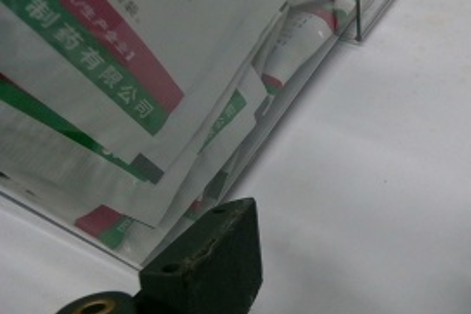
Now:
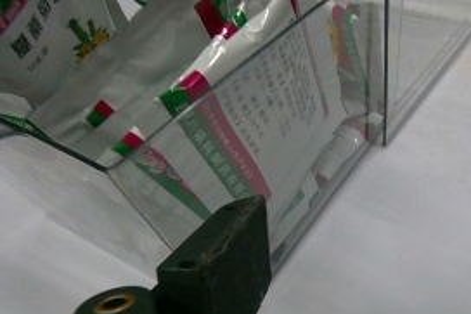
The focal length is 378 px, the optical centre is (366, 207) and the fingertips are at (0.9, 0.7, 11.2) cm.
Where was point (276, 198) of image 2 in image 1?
[195, 100]
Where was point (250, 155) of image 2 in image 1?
[129, 25]
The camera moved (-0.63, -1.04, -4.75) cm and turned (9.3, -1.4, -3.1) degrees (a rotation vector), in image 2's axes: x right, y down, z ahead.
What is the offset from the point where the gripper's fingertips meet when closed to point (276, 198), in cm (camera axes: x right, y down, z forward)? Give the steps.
Same point in image 1: (195, 100)
Lens distortion: small
Corrected for the turn = (195, 100) rotated by (-9.3, 1.4, 3.1) degrees = (216, 156)
Disparity in x = 216 - 276 = -60 px
Pixels from centre = 216 - 366 = -150 px
Depth = (focal length · move right - pixels from centre · move ahead) / disparity = (378 · (-0.63) - (-150) · (-4.75)) / (-60) = (-238.14 - 712.5) / (-60) = -950.64 / (-60) = 15.8 cm
Right of the camera = (x - centre x) · depth / focal length = (276 - 366) · 15.8 / 378 = -3.8 cm
Down from the camera = (y - centre y) · depth / focal length = (198 - 207) · 15.8 / 378 = -0.4 cm
Offset = (right, down, depth) - fingertips = (-3.8, -0.4, 15.8) - (0.9, 0.7, 11.2) = (-4.7, -1.1, 4.6) cm
Between the fingers? no
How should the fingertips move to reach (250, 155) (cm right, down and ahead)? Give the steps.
Same point in image 1: (129, 25)
Lens distortion: small
Corrected for the turn = (129, 25) rotated by (-9.3, 1.4, 3.1) degrees = (164, 87)
Disparity in x = 164 - 250 = -86 px
Pixels from centre = 164 - 366 = -202 px
Depth = (focal length · move right - pixels from centre · move ahead) / disparity = (378 · (-0.63) - (-202) · (-4.75)) / (-86) = (-238.14 - 959.5) / (-86) = -1197.64 / (-86) = 13.9 cm
Right of the camera = (x - centre x) · depth / focal length = (250 - 366) · 13.9 / 378 = -4.3 cm
Down from the camera = (y - centre y) · depth / focal length = (155 - 207) · 13.9 / 378 = -1.9 cm
Offset = (right, down, depth) - fingertips = (-4.3, -1.9, 13.9) - (0.9, 0.7, 11.2) = (-5.2, -2.6, 2.7) cm
Between the fingers? no
